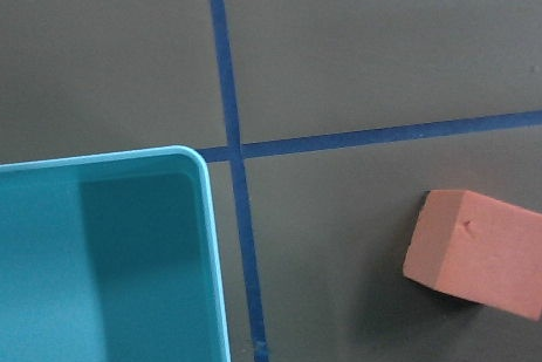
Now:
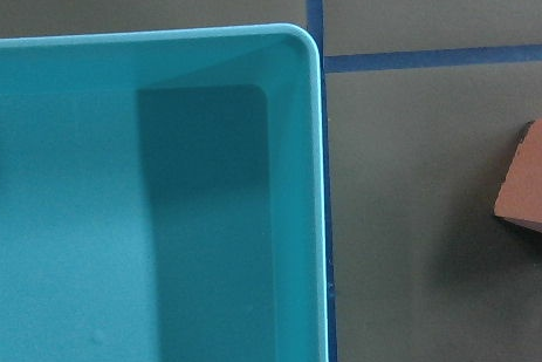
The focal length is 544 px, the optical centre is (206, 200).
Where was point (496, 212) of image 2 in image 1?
[404, 273]
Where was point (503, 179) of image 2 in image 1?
[409, 243]
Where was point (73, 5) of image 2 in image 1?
[23, 114]
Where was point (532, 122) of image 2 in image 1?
[428, 191]
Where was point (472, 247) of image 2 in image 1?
[387, 304]
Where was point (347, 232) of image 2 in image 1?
[274, 296]
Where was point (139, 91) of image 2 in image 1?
[82, 184]
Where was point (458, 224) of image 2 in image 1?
[372, 284]
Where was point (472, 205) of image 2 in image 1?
[383, 266]
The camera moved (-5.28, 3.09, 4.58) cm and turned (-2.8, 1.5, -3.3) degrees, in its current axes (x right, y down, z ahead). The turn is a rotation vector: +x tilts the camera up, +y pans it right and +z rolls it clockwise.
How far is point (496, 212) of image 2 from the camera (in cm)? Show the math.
Same point in image 1: (404, 273)
Lens distortion: small
With the camera's turn undone = (404, 273) rotated by (2.8, -1.5, 3.3) degrees = (383, 256)
Disparity in x = 383 - 496 = -113 px
Pixels from centre = 383 - 206 = 177 px
Depth = (focal length × move right - pixels from centre × move ahead) / disparity = (544 × (-5.28) - 177 × 4.58) / (-113) = (-2872.32 - 810.66) / (-113) = -3682.98 / (-113) = 32.6 cm
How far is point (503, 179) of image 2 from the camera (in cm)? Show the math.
Same point in image 1: (409, 243)
Lens distortion: small
With the camera's turn undone = (409, 243) rotated by (2.8, -1.5, 3.3) degrees = (390, 227)
Disparity in x = 390 - 503 = -113 px
Pixels from centre = 390 - 206 = 184 px
Depth = (focal length × move right - pixels from centre × move ahead) / disparity = (544 × (-5.28) - 184 × 4.58) / (-113) = (-2872.32 - 842.72) / (-113) = -3715.04 / (-113) = 32.9 cm
